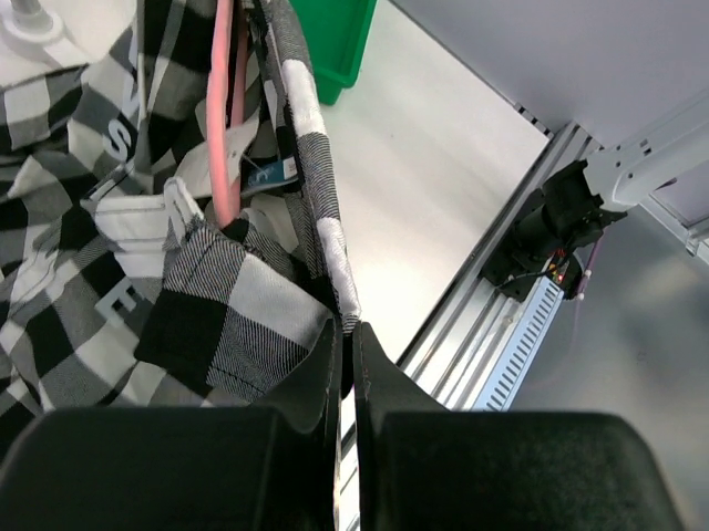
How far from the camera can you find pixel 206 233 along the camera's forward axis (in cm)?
15.4

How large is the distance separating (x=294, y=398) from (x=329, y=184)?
0.086 metres

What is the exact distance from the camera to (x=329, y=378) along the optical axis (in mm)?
91

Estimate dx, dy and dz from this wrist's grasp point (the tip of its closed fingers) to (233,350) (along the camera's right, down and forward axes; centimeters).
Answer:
(-4.1, 0.9, 0.1)

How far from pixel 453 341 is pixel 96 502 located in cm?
51.4

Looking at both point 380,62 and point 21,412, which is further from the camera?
point 380,62

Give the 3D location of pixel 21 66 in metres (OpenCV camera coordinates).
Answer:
(-0.369, -0.224, 0.471)

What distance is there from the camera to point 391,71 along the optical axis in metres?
0.672

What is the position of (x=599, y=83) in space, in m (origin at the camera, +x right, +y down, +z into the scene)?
(0.404, -0.309, 0.709)

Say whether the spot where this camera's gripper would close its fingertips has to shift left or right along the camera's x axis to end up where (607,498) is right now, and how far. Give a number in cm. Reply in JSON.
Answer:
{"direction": "right", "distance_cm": 2.0}

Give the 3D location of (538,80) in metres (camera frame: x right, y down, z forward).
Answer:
(0.324, -0.336, 0.758)

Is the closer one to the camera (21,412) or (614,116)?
(21,412)

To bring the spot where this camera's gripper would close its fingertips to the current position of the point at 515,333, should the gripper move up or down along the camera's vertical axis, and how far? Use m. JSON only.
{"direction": "down", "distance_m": 0.063}

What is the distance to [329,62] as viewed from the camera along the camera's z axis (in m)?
0.627

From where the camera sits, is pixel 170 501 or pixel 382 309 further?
pixel 382 309

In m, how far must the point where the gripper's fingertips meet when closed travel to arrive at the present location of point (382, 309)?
0.360

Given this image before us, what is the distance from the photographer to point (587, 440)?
0.033 metres

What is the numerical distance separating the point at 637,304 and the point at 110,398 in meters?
0.703

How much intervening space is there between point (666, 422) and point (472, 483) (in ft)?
2.361

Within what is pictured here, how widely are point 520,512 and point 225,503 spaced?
2.1 centimetres

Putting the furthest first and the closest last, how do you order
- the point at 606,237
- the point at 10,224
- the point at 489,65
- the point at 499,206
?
the point at 489,65
the point at 606,237
the point at 499,206
the point at 10,224

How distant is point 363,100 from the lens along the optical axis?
2.060ft

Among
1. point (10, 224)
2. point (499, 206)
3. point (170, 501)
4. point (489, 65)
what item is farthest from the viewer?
point (489, 65)

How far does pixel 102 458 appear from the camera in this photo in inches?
1.25

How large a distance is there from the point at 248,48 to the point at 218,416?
18.5 centimetres

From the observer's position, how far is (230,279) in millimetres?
151

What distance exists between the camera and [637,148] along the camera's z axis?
424 mm
